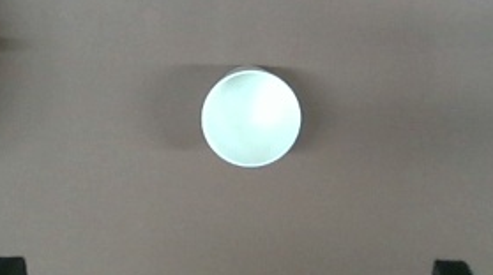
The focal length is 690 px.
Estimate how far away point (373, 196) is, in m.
0.637
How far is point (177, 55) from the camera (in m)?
0.607
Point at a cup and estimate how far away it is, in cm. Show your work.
Position in the image: (251, 117)
Edge pixels: (216, 83), (287, 154)
Apparent size = √((287 - 216)² + (154 - 83)²) = 100 px
Physical size ≈ 7.9 cm
Distance from the camera = focal length · physical size / apparent size = 690 · 7.9 / 100 = 54.5 cm
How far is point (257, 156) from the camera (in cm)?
53.6
